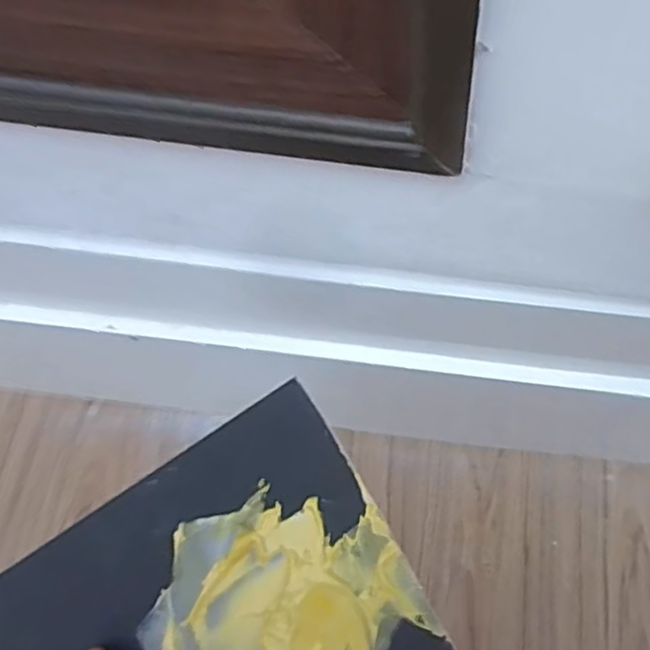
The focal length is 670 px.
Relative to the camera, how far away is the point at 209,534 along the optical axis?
290 millimetres

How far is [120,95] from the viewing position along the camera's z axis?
335 mm

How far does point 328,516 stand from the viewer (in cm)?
28.0

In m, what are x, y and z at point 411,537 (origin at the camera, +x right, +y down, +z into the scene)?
(0.082, 0.201, 0.612)

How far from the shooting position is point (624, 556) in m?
0.58

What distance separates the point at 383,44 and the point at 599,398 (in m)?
0.49

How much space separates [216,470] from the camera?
11.53 inches

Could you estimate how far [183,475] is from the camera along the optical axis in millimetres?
295

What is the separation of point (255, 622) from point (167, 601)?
39mm

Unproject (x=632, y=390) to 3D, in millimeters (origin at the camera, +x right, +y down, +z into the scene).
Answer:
(233, 50, 477)

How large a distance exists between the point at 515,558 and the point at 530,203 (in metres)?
0.39

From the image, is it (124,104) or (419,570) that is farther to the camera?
(419,570)

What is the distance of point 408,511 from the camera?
62.6 centimetres

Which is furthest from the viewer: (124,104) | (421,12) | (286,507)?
(124,104)

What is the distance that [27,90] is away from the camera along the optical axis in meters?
0.34

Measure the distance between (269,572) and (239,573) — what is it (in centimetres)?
1.3

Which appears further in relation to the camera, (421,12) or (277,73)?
(277,73)

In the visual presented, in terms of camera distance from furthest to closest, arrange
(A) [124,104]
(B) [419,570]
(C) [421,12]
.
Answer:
(B) [419,570], (A) [124,104], (C) [421,12]

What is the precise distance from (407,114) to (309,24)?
5.3cm

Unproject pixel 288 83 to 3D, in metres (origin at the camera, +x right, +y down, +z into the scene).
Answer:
(-0.012, -0.097, 0.296)

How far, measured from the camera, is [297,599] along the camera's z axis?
0.28m

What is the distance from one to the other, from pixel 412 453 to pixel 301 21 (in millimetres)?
460
